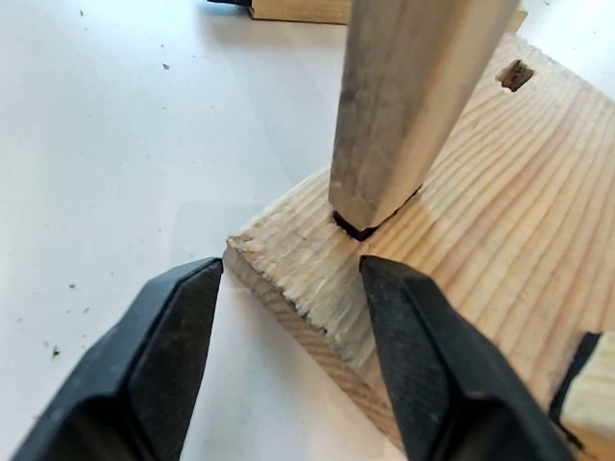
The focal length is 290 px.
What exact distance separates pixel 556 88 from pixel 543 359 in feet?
0.559

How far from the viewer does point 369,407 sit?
94 mm

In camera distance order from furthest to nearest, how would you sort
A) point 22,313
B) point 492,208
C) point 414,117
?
1. point 492,208
2. point 22,313
3. point 414,117

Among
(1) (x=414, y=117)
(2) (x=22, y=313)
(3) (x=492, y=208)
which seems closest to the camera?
(1) (x=414, y=117)

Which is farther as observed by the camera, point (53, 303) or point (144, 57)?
point (144, 57)

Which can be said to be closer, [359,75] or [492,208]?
[359,75]

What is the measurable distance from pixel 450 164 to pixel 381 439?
113 millimetres

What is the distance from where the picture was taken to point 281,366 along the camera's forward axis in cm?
10.2

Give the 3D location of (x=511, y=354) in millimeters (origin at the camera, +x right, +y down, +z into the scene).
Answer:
(67, 35, 94)

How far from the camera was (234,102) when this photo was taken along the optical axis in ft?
0.487

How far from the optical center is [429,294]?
6.8cm

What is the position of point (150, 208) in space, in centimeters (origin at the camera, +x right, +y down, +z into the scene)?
(-6.0, -1.5, 11.5)

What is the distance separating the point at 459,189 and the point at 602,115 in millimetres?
138

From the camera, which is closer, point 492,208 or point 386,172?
point 386,172

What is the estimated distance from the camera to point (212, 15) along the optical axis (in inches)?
6.95

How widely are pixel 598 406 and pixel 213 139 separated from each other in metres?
0.168

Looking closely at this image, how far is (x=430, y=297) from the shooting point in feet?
0.220

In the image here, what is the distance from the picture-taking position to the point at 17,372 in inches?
3.31

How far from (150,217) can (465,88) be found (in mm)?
111

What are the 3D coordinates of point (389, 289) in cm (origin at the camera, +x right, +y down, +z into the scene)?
(2.3, 1.1, 7.6)

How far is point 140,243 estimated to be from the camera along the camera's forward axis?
108 millimetres

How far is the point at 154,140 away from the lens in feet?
0.423

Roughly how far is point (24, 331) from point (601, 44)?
0.465 meters
